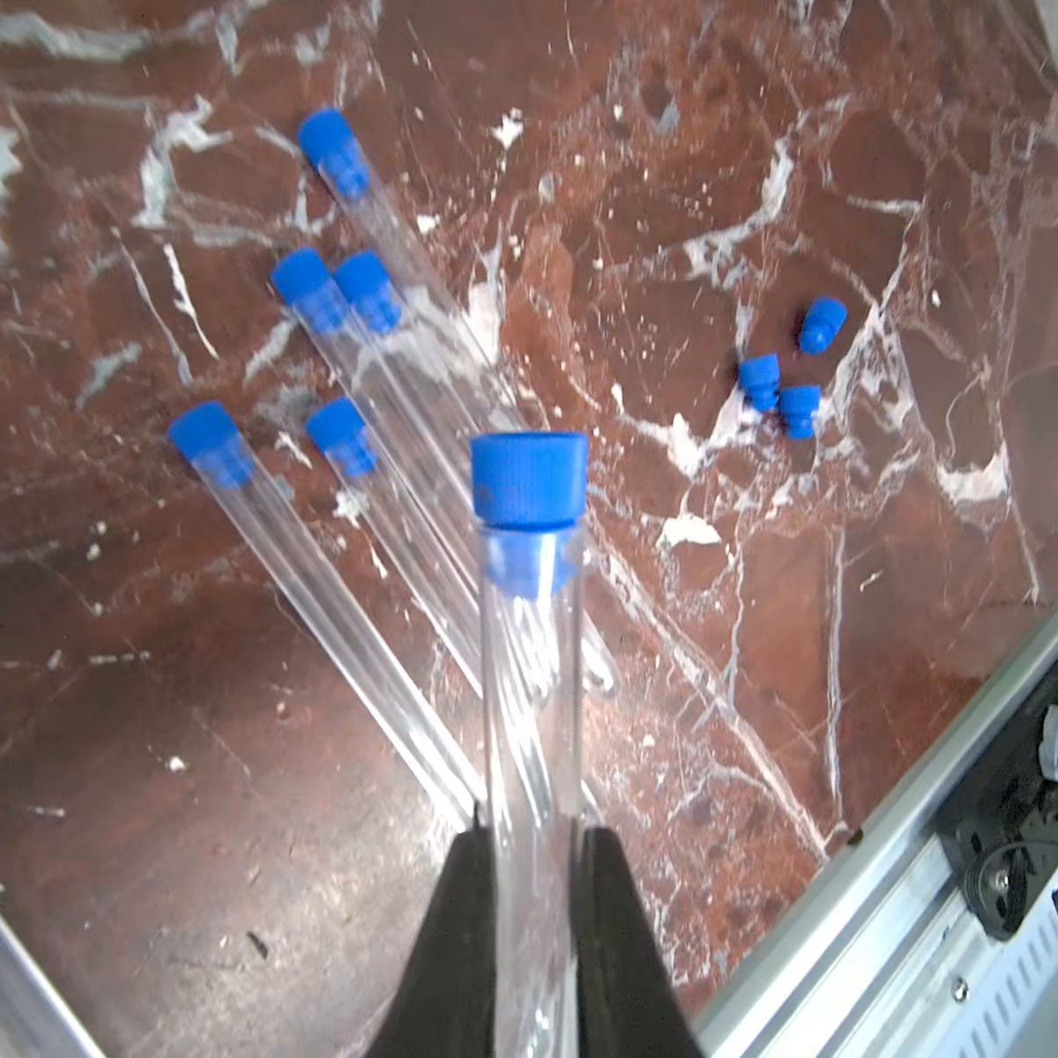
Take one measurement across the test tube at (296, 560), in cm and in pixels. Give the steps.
Real size ≈ 14.1 cm
Endpoints: (190, 412), (474, 807)
Apparent size = √((474 - 190)² + (807 - 412)²) = 486 px
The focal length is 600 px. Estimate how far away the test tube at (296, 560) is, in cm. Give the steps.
Depth = focal length × real size / apparent size = 600 × 14.1 / 486 = 17.4 cm
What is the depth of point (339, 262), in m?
0.191
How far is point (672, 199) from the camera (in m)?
0.248
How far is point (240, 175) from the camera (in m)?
0.181
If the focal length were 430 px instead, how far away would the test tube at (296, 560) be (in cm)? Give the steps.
Depth = focal length × real size / apparent size = 430 × 14.1 / 486 = 12.5 cm
